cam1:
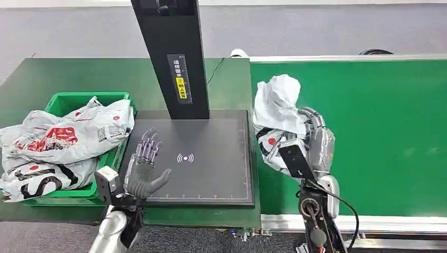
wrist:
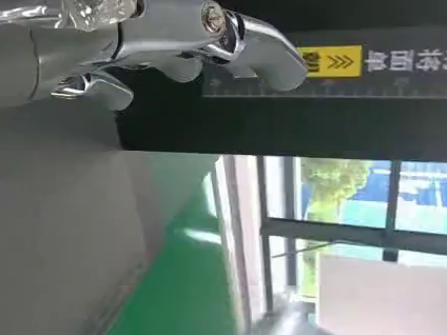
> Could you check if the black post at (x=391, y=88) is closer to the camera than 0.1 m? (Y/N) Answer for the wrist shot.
N
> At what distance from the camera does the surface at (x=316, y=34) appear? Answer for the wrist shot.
0.301 m
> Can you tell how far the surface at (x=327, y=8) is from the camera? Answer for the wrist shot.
0.293 m
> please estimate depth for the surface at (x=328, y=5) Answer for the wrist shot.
0.292 m
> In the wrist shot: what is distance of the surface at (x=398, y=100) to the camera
0.300 m
